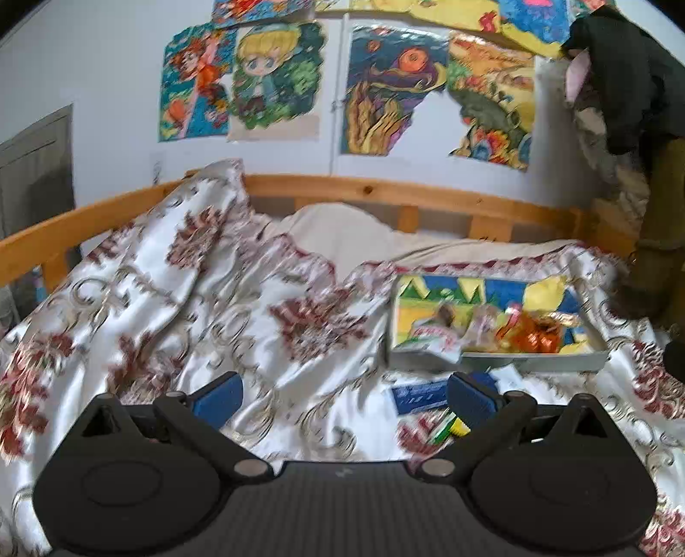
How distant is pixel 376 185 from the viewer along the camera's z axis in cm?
73.8

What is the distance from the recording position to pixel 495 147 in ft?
2.378

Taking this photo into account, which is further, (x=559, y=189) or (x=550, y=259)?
(x=559, y=189)

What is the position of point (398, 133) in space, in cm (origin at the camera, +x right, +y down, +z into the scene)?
(13.8, -36.8, 74.2)

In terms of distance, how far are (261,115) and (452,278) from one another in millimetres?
623

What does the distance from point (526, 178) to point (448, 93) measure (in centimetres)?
30.9

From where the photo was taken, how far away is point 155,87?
71.9 cm

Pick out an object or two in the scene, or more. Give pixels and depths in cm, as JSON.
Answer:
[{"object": "blue-and-white packet", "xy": [418, 397], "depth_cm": 33.2}, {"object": "bed", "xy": [256, 309], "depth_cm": 43.3}, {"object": "white-and-red packet", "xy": [429, 337], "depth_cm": 40.3}, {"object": "rumpled satin bedspread", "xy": [179, 300], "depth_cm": 39.1}, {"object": "pale wrapped bar", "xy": [482, 324], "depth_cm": 42.3}, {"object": "wooden rail", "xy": [385, 192], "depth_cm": 74.2}]

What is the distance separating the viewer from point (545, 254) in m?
0.642

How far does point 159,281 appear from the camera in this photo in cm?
38.4

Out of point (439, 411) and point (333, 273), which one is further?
point (333, 273)

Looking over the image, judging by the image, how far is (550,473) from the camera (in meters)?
0.046

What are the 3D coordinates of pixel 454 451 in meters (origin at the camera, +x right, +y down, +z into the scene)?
(0.026, 0.039, 0.062)

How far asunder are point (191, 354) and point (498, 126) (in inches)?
33.43

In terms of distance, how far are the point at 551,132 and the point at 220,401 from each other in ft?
3.152

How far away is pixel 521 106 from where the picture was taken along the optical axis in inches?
26.34

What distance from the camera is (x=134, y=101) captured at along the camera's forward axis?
2.408 feet

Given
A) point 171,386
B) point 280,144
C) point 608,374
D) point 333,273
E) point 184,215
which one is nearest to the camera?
point 171,386
